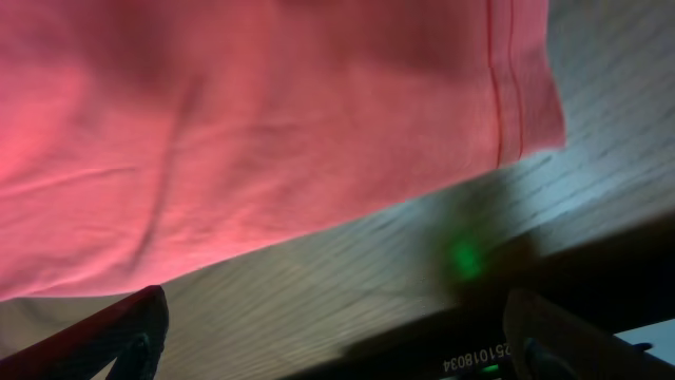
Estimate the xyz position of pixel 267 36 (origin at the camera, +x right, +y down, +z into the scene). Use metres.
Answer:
(-0.022, -0.049, 0.110)

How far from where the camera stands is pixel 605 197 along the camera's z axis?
13.2 cm

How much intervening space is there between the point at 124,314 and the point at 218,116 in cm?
7.7

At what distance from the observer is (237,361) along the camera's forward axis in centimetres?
25.8

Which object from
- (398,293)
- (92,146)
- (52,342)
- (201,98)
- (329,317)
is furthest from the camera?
(329,317)

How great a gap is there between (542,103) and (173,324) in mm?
249

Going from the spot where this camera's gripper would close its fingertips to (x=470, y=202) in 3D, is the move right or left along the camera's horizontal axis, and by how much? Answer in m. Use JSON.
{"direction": "right", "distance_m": 0.057}

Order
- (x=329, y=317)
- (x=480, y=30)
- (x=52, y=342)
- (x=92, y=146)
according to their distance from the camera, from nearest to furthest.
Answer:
(x=52, y=342) → (x=480, y=30) → (x=92, y=146) → (x=329, y=317)

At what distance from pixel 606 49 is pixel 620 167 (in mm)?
47

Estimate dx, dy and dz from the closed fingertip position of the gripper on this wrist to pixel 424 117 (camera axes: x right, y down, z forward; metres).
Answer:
(0.032, -0.060, 0.026)

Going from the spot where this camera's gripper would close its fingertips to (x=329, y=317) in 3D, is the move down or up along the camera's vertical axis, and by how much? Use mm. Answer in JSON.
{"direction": "down", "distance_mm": 42}

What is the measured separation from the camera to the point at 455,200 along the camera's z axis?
0.465 ft

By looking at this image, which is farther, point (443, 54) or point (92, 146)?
point (92, 146)

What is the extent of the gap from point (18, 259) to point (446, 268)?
0.251 metres

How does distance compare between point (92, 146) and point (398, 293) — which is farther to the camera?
point (398, 293)

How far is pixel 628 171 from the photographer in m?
0.124

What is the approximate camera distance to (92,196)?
0.166 meters

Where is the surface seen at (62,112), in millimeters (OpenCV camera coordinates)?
(-110, -31, 138)

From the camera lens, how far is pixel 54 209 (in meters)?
0.175

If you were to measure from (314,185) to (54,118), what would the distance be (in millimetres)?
111

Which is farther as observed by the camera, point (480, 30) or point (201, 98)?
point (201, 98)

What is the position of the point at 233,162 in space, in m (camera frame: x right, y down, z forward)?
(-0.042, -0.011, 0.143)

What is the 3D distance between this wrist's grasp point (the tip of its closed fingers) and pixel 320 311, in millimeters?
115

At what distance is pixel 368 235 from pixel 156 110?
10.4 centimetres

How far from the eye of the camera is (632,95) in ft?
0.354

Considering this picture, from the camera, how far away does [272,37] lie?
0.110 m

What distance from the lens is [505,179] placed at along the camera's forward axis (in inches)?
5.22
